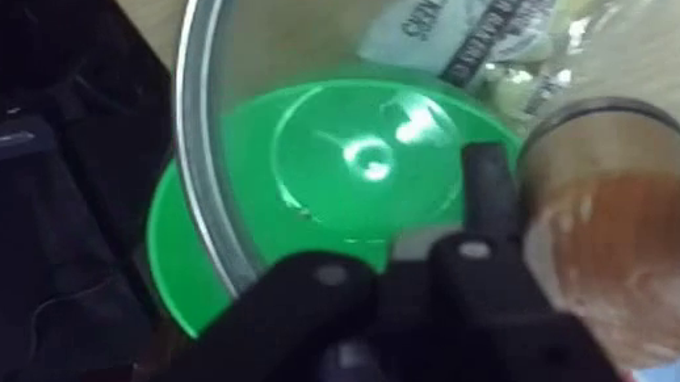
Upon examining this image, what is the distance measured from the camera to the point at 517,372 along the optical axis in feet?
0.309

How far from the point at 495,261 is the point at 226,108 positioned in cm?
9.6

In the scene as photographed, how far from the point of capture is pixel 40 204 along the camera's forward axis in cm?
47.9

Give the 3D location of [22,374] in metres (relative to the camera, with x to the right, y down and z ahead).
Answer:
(-0.170, 0.098, 0.558)

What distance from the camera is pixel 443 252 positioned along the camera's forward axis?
0.126 metres

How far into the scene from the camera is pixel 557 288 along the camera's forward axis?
0.143 meters

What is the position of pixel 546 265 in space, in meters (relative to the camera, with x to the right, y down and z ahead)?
(0.031, 0.011, 0.144)

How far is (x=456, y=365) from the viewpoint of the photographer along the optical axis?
0.112 meters

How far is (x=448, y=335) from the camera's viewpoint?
11.3cm

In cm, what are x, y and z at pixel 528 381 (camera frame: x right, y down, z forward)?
(1.8, 1.8, 9.3)

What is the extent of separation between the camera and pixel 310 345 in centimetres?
10.9

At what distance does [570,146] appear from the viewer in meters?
0.156

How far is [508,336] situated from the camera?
0.100m
